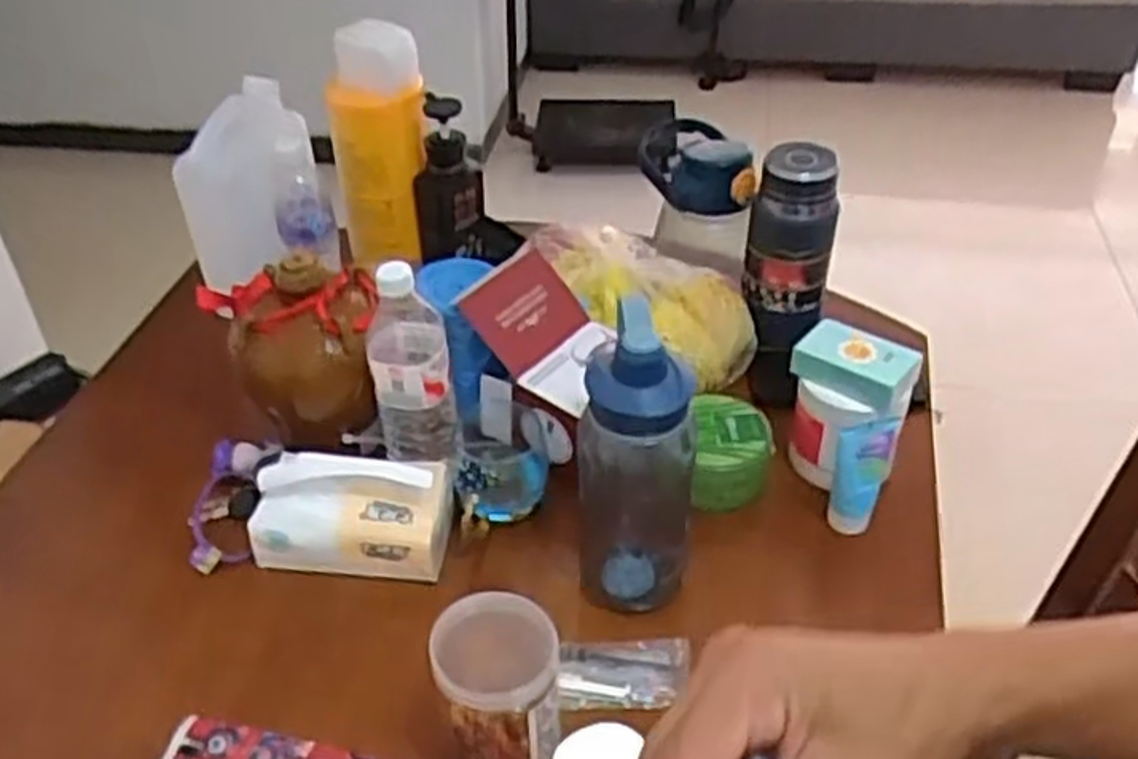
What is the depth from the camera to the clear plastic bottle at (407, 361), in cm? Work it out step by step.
Edge pixels: (395, 259), (422, 462)
True span across the view ≈ 17.7 cm
Span in pixels = √((422 − 395)² + (462 − 259)²) = 205 px
Focal length ≈ 1030 px
Distance = focal length × true span ÷ span in pixels = 1030 × 17.7 ÷ 205 = 88.9 cm
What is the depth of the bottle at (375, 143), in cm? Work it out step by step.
Edge pixels: (376, 19), (370, 269)
True span across the view ≈ 27.2 cm
Span in pixels = √((376 − 370)² + (269 − 19)²) = 250 px
Distance = focal length × true span ÷ span in pixels = 1030 × 27.2 ÷ 250 = 112.1 cm
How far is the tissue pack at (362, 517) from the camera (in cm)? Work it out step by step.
Edge pixels: (251, 513), (450, 529)
True span across the view ≈ 16.8 cm
Span in pixels = √((450 − 251)² + (529 − 513)²) = 200 px
Distance = focal length × true span ÷ span in pixels = 1030 × 16.8 ÷ 200 = 86.5 cm
